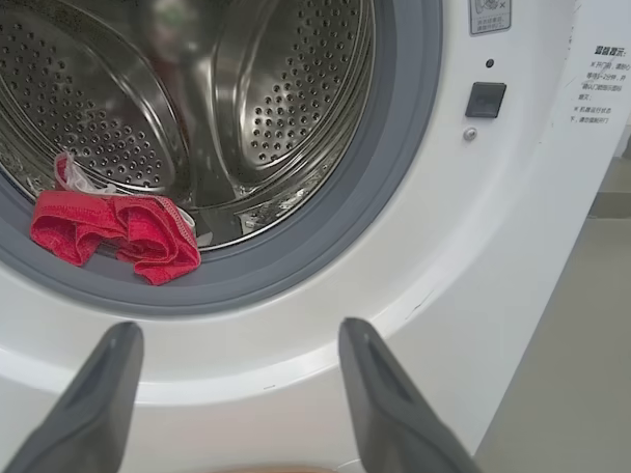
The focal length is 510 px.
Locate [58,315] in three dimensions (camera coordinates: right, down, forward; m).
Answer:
(-0.194, 0.060, 0.358)

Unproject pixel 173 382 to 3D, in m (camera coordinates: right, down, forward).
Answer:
(-0.118, 0.124, 0.406)

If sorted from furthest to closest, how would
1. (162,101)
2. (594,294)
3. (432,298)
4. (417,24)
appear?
(594,294), (162,101), (432,298), (417,24)

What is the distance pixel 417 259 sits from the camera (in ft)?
1.312

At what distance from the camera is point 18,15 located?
0.581m

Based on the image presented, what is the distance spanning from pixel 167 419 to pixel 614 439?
0.648 m

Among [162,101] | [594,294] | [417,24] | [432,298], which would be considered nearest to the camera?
[417,24]

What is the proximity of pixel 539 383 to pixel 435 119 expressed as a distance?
62.2cm

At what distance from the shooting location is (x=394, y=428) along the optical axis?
77mm

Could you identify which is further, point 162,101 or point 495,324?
point 162,101

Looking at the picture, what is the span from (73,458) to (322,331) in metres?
0.355

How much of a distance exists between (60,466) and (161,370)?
356 mm

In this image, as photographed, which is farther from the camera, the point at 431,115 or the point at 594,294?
the point at 594,294

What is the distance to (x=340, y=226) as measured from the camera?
14.80 inches

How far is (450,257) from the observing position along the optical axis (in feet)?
1.301

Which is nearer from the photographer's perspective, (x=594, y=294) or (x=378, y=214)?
(x=378, y=214)

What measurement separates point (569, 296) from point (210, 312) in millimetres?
888

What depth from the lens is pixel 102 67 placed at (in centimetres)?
61.7

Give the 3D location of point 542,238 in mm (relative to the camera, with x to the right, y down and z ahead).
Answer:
(164, 3, 397)

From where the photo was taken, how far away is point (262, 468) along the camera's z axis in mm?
456

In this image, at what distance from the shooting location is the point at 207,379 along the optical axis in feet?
1.350

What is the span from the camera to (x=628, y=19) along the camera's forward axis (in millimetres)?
331

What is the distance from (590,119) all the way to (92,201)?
14.03 inches
